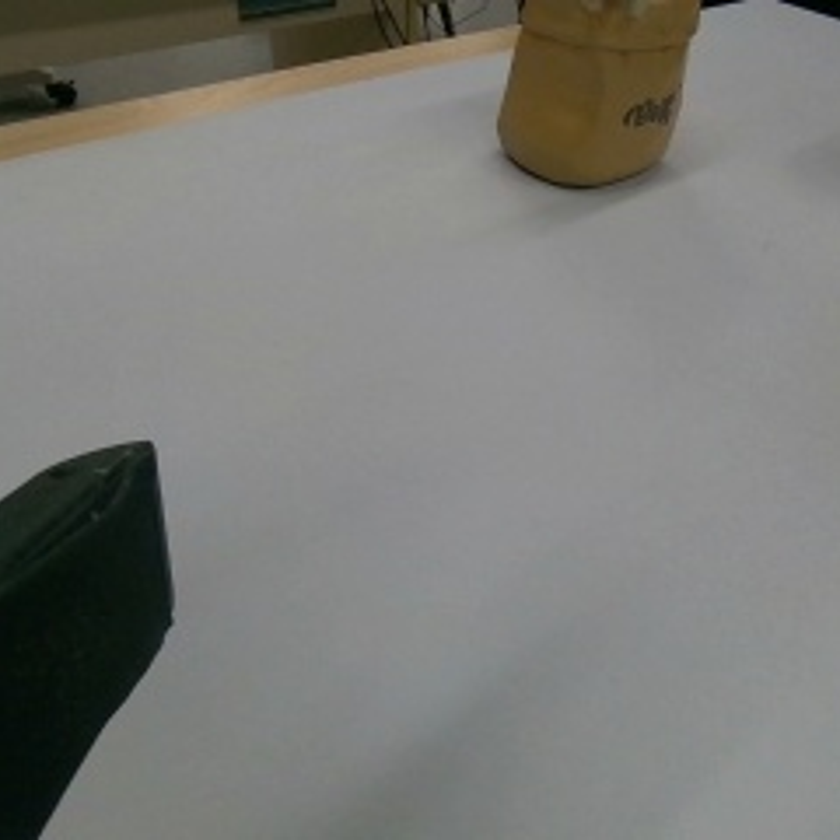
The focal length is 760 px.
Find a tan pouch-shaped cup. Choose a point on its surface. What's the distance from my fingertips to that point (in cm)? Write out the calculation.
Where the fingertips would meet: pixel (520, 470), depth ≈ 11.4 cm
Tan pouch-shaped cup: pixel (593, 103), depth ≈ 31.8 cm
Ahead = object depth − fingertip depth = 31.8 − 11.4 = 20.4 cm
Right of the fingertips ≈ 4.8 cm
Down from the fingertips ≈ -14.1 cm
Distance = √(ahead² + right² + down²) = √(20.4² + 4.8² + (-14.1)²) = 25.3 cm
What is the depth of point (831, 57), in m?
0.518
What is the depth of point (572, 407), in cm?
23.5
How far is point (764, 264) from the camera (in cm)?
30.6
